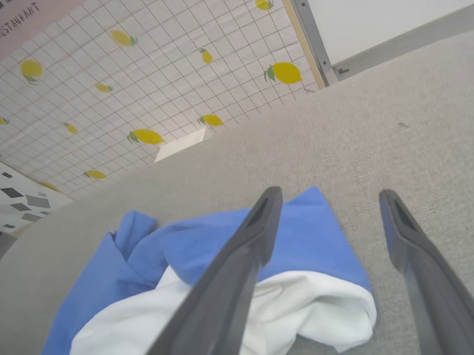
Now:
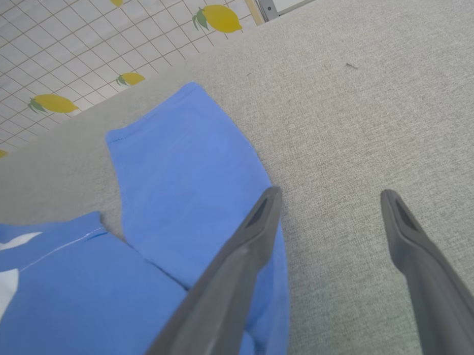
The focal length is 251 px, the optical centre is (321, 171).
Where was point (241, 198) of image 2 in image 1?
[324, 217]
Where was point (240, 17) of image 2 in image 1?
[302, 71]
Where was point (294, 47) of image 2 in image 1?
[357, 108]
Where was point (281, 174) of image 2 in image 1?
[351, 202]
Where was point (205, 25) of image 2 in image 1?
[273, 78]
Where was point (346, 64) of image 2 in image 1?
[399, 123]
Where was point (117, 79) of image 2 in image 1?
[199, 119]
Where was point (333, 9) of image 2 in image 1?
[387, 77]
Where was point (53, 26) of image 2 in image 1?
[157, 78]
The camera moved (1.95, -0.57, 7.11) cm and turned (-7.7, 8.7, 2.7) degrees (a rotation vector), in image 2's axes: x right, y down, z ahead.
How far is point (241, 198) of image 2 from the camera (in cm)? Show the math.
Match in image 1: (324, 217)
Lens distortion: small
With the camera's turn undone = (324, 217) rotated by (7.7, -8.7, -2.7) degrees = (287, 184)
Parallax in x = 287 − 241 = 46 px
Pixels from centre = 287 − 321 = -34 px
Depth = (focal length × move right − pixels from centre × move ahead) / parallax = (251 × 1.95 − (-34) × 7.11) / 46 = (489.45 − (-241.74)) / 46 = 731.19 / 46 = 15.9 cm
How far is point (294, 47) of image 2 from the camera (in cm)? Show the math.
Match in image 1: (357, 108)
Lens distortion: small
With the camera's turn undone = (357, 108) rotated by (7.7, -8.7, -2.7) degrees = (315, 71)
Parallax in y = 71 − 47 = 24 px
Pixels from centre = 71 − 171 = -100 px
Depth = (focal length × move down − pixels from centre × move ahead) / parallax = (251 × (-0.57) − (-100) × 7.11) / 24 = (-143.07 − (-711)) / 24 = 567.93 / 24 = 23.7 cm
